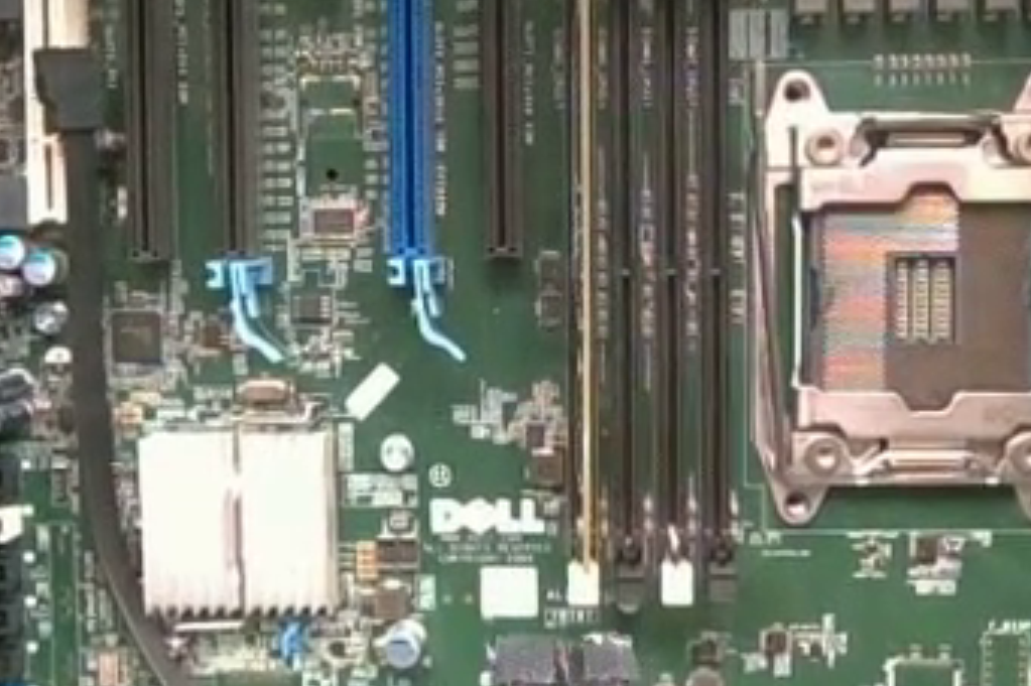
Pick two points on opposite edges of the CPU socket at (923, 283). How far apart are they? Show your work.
True span ~ 8.4 cm
Opposite edges: (923, 116), (923, 485)
Span in pixels = 485 - 116 = 369 px
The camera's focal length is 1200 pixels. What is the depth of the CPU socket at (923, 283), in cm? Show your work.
Distance = focal length * true span / span in pixels = 1200 * 8.4 / 369 = 27.3 cm
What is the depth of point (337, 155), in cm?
27.9
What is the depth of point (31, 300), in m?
0.284
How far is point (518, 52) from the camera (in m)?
0.273
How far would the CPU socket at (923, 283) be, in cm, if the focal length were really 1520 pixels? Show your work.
Distance = focal length * true span / span in pixels = 1520 * 8.4 / 369 = 34.6 cm
